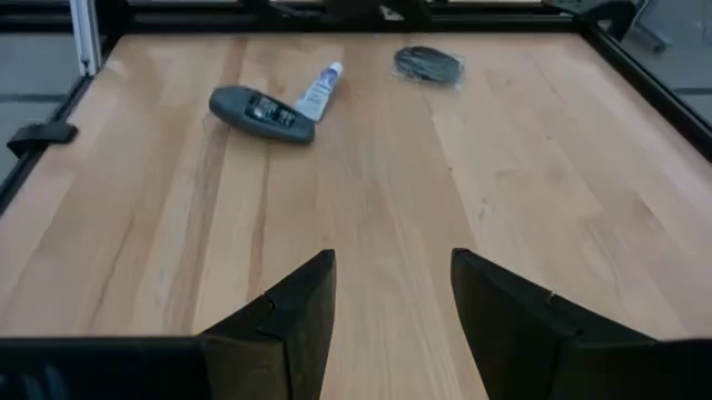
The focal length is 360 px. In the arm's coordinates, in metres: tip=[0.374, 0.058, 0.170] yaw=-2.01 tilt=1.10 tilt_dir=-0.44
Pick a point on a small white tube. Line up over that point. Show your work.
Small white tube: pixel (317, 91)
Going straight down, the gripper lands: below the picture
Error right in the picture ~ -0.059 m
Error up in the picture ~ 0.333 m
Picture right, in the arm's axes = (cos(yaw), sin(yaw)) = (cos(-2.01), sin(-2.01)) = (-0.425, -0.905)
Picture up, in the arm's axes = (-sin(yaw), cos(yaw)) = (0.905, -0.425)
Move = error right * picture right + error up * picture up = -0.059 * (-0.425, -0.905) + 0.333 * (0.905, -0.425) = (0.326, -0.088) m
Goal = tip + move = (0.374, 0.058) + (0.326, -0.088) = (0.700, -0.030) m
Distance to move = sqrt(0.326**2 + (-0.088)**2) = 0.338 m
Lined up to begin with (within 0.02 m)? 0.338 >= 0.02, so no
